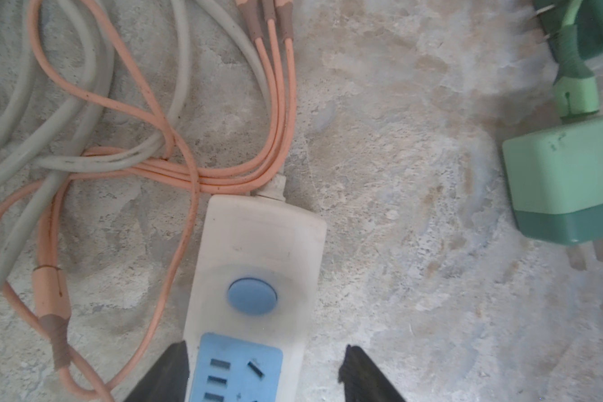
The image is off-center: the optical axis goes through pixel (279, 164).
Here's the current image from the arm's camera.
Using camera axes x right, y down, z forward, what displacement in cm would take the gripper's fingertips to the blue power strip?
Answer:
(-0.2, -3.2, 2.9)
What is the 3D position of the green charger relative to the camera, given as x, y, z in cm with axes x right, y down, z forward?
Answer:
(13.0, -0.2, 12.5)
